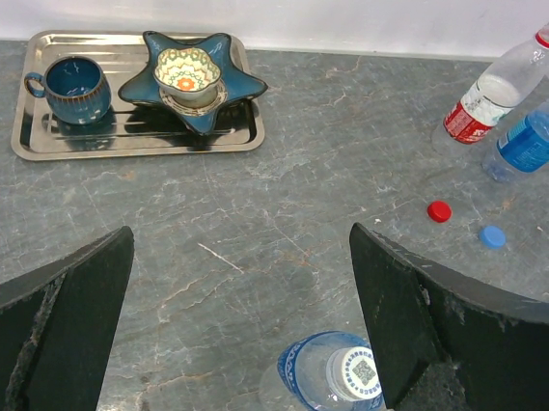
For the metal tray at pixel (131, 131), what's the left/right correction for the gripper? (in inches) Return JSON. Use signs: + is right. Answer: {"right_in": -6.4}
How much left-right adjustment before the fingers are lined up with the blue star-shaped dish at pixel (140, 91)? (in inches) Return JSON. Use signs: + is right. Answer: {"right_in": -5.9}
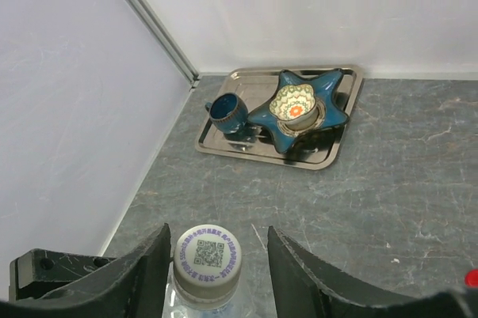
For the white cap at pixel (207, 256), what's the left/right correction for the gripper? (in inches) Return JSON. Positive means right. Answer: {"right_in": -0.2}
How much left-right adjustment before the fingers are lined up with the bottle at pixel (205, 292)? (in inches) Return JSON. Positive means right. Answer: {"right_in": -0.2}
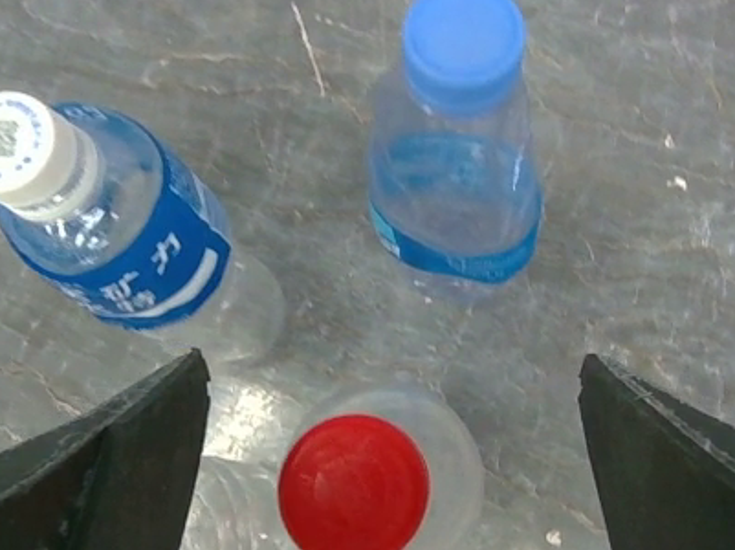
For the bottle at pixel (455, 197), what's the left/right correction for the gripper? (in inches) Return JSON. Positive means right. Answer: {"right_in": 0.8}
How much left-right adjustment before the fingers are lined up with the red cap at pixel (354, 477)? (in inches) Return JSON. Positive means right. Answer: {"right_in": -0.3}
